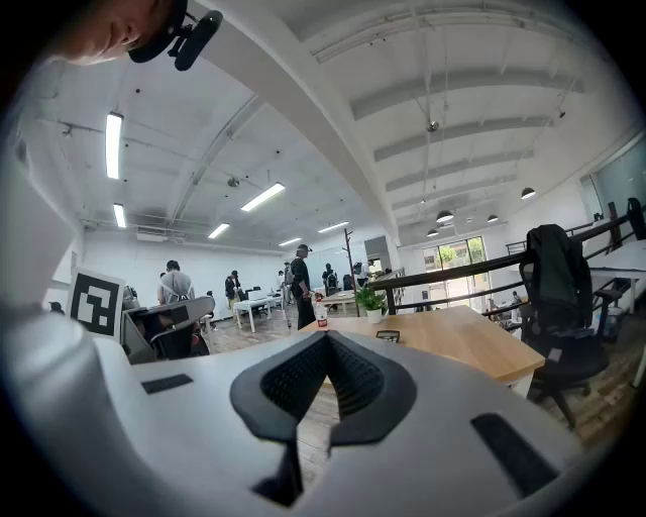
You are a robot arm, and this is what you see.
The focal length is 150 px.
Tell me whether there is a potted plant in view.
Yes, a small green plant in a white pot is in view.
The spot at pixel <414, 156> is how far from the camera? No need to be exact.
11 ft.
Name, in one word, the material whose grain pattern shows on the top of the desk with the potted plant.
Wood
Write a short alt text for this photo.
A fisheye view from a gripper shows a bright, white-ceilinged workspace with desks, an office chair and several people.
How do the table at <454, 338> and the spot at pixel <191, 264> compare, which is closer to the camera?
The table at <454, 338>.
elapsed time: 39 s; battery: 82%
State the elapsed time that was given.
39 s
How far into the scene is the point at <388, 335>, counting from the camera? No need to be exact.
2 ft.
